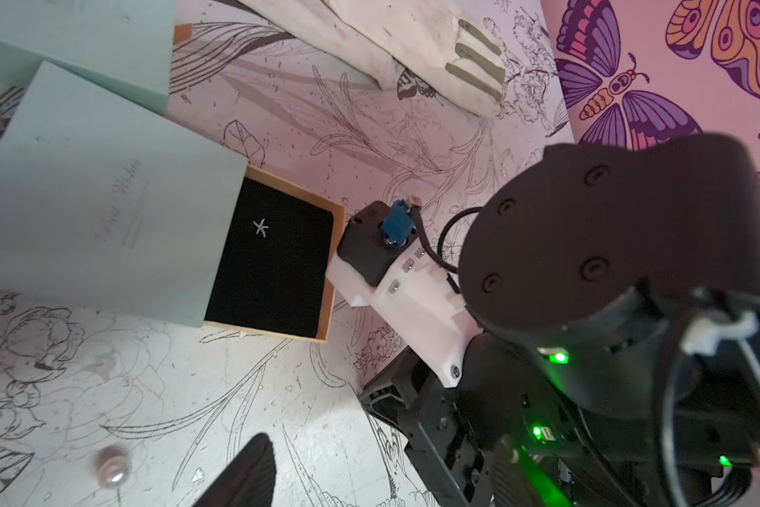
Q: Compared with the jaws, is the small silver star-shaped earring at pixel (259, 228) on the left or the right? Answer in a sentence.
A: Measured against the claw, the small silver star-shaped earring at pixel (259, 228) lies left.
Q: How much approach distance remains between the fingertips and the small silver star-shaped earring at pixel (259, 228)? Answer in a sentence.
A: Along the gripper's pointing direction, the small silver star-shaped earring at pixel (259, 228) lies ahead of the fingertips by 0.138 m.
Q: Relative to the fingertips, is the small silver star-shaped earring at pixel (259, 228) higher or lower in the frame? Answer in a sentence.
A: In the frame, the small silver star-shaped earring at pixel (259, 228) appears higher than the fingertips.
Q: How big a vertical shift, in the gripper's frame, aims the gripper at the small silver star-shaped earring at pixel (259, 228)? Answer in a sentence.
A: Measured in the wrist cam image, the small silver star-shaped earring at pixel (259, 228)'s vertical distance from the end effector's aim line is 0.007 m up.
